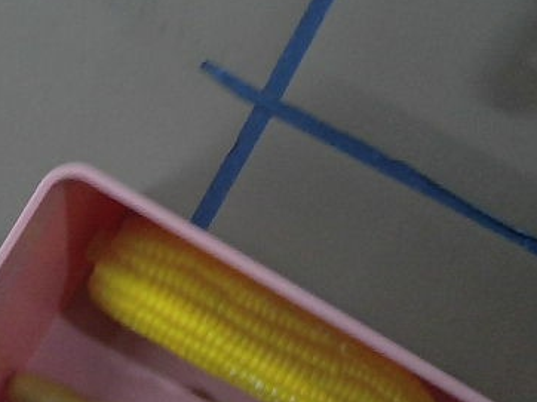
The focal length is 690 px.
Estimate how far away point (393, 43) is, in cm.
33.6
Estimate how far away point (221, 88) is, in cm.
34.7
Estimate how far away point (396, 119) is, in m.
0.333
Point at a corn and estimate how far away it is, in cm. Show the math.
Pixel: (279, 346)
Edge pixels: (261, 401), (309, 314)
Apparent size = sqrt((309 - 261)^2 + (401 - 314)^2) = 99 px
Real size: about 4.2 cm
Distance = focal length * real size / apparent size = 690 * 4.2 / 99 = 29.3 cm
